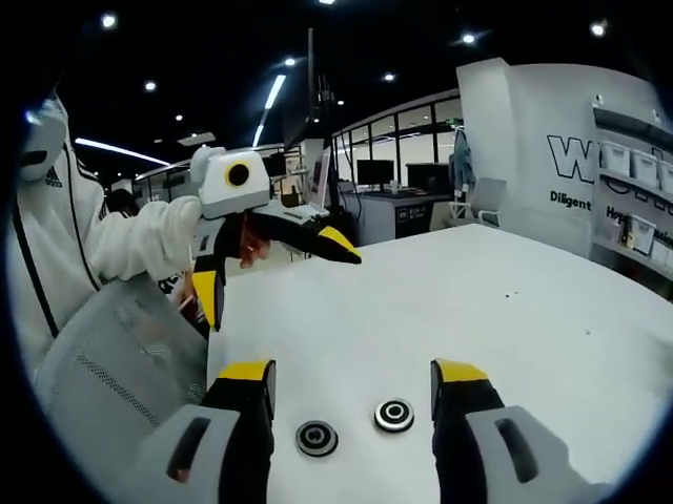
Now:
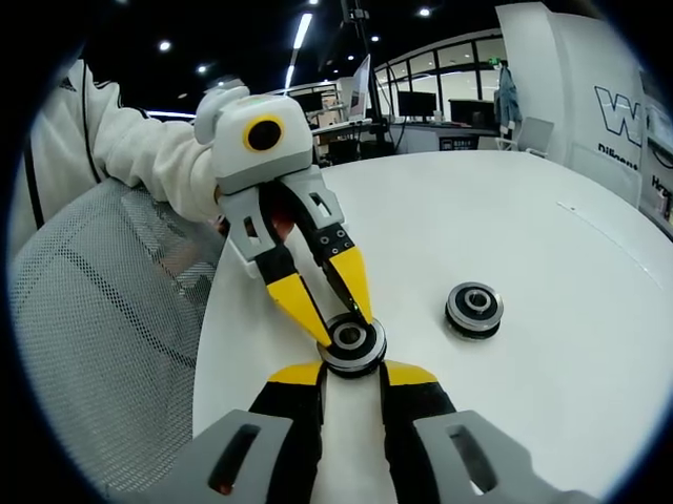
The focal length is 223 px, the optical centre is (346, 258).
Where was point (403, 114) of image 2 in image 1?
[361, 183]
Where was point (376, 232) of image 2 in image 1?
[329, 350]
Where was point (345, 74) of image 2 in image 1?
[310, 136]
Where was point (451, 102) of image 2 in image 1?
[408, 166]
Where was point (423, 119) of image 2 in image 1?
[380, 187]
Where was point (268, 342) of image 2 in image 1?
hidden
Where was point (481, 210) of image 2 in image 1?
[416, 320]
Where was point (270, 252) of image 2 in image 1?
moved
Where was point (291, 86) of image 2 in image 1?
[259, 145]
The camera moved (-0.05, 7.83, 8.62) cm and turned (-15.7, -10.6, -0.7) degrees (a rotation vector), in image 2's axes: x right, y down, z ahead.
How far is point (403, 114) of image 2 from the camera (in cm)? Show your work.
In image 1: (361, 183)
Lens distortion: too large to triangulate
Estimated depth: about 222.0 cm
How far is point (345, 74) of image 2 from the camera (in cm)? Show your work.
In image 1: (310, 136)
Lens distortion: too large to triangulate
Estimated depth: about 409.0 cm
